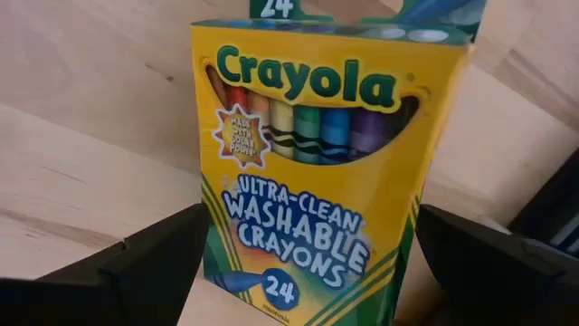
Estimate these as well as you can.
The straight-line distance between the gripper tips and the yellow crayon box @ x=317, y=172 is 3.1cm.
